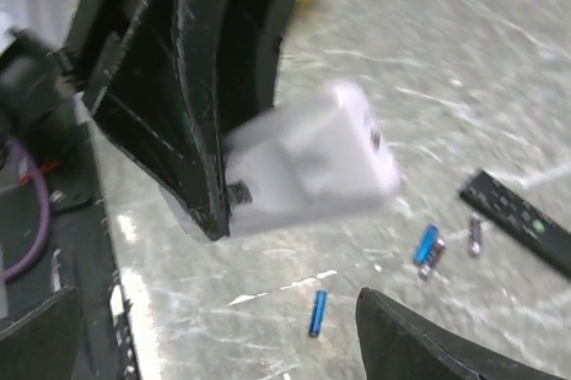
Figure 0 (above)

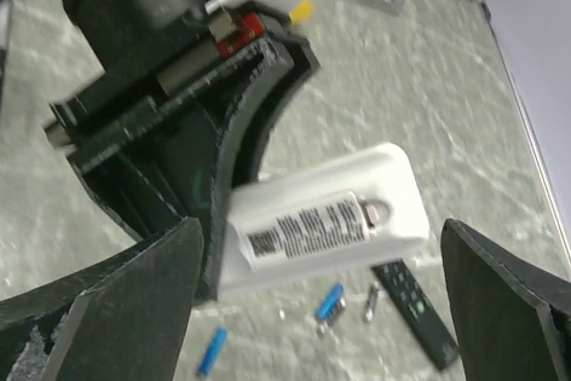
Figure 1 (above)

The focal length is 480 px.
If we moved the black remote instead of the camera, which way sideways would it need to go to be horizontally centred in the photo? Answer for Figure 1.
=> left
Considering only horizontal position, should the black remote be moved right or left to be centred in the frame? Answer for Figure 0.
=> left
